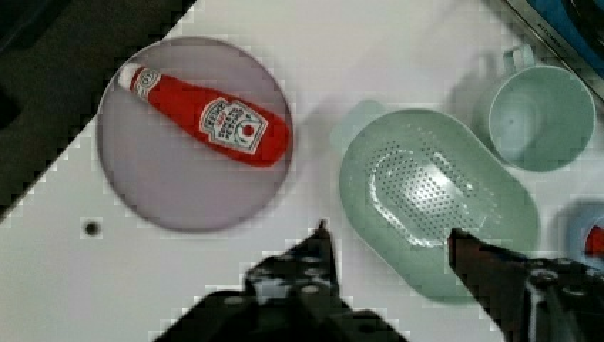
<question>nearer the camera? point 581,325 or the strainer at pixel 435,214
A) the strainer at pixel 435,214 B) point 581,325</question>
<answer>B)</answer>
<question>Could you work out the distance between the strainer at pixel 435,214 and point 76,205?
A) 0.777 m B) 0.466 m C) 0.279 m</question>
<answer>B)</answer>
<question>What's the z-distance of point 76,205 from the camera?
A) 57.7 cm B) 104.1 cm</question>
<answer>A)</answer>
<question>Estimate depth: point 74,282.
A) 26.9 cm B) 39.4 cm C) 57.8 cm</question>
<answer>C)</answer>
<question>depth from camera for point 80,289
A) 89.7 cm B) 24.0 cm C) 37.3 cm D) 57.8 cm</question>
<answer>D)</answer>
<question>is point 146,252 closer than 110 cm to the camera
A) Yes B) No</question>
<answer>A)</answer>
